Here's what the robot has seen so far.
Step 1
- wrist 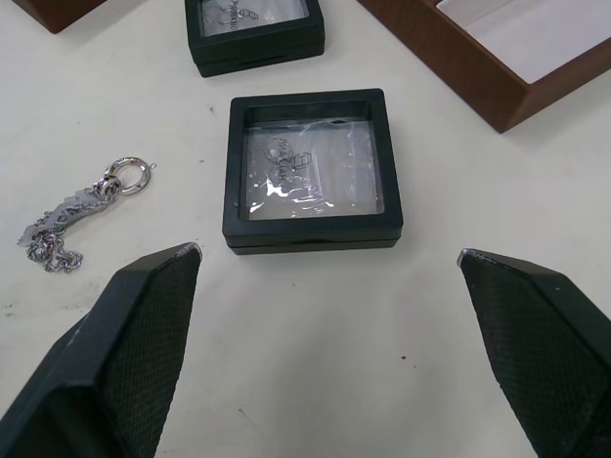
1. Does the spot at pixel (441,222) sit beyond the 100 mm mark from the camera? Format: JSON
{"answer": true}
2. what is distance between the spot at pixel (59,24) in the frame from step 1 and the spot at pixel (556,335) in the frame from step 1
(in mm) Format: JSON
{"answer_mm": 270}
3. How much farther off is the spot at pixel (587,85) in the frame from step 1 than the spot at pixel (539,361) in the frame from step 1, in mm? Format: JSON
{"answer_mm": 106}
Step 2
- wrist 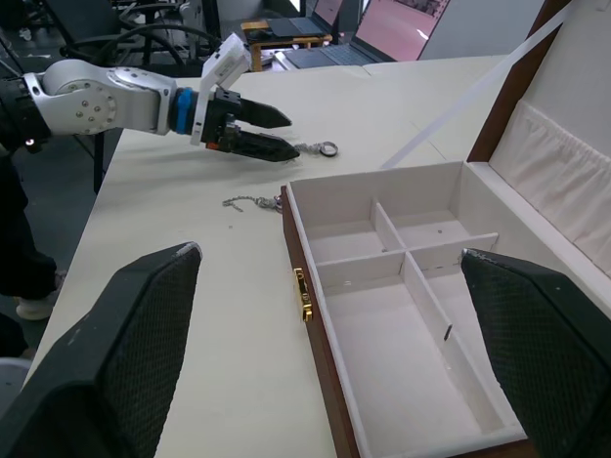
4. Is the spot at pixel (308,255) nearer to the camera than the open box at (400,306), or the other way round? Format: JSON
{"answer": "spot at pixel (308,255)"}
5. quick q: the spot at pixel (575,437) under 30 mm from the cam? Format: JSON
{"answer": false}
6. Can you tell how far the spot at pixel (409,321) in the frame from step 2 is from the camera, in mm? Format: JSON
{"answer_mm": 270}
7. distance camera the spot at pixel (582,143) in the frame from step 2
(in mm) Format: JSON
{"answer_mm": 265}
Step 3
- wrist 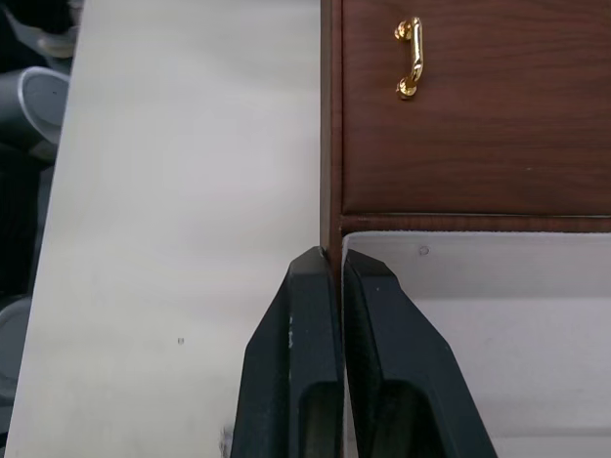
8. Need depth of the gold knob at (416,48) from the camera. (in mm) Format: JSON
{"answer_mm": 93}
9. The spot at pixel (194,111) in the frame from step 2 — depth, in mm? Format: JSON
{"answer_mm": 388}
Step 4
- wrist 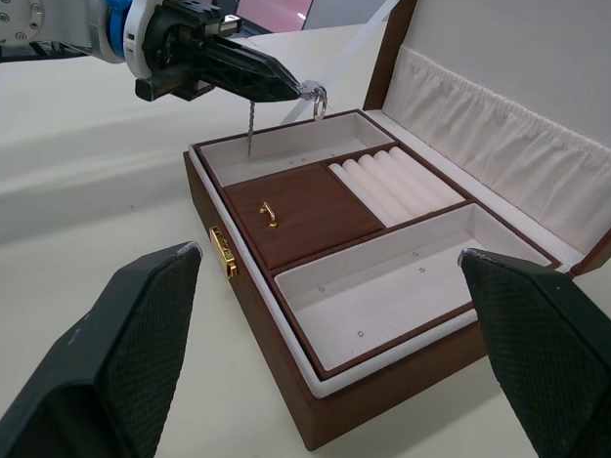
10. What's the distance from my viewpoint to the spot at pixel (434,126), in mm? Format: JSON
{"answer_mm": 317}
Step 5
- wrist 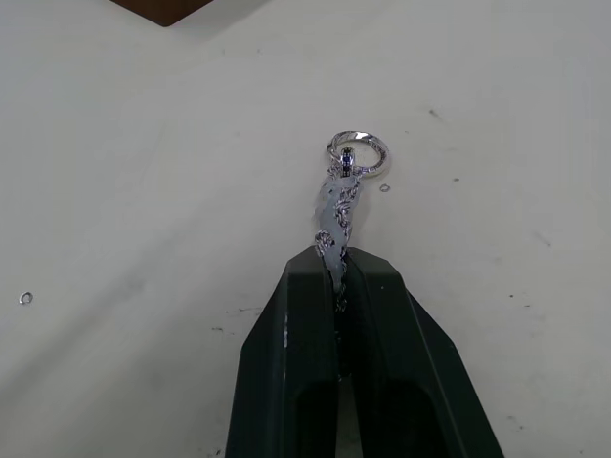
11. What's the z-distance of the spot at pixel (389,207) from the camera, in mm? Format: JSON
{"answer_mm": 105}
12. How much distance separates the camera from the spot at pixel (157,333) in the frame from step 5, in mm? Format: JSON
{"answer_mm": 85}
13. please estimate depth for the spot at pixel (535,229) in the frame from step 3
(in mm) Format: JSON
{"answer_mm": 88}
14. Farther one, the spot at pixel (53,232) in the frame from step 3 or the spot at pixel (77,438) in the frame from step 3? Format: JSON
{"answer": "spot at pixel (53,232) in the frame from step 3"}
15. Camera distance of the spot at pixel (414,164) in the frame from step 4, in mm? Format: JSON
{"answer_mm": 289}
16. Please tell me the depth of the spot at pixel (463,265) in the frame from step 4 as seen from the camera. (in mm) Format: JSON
{"answer_mm": 104}
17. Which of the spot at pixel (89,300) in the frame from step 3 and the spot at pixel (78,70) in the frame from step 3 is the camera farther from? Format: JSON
{"answer": "spot at pixel (78,70) in the frame from step 3"}
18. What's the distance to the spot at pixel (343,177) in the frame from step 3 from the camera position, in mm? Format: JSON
{"answer_mm": 91}
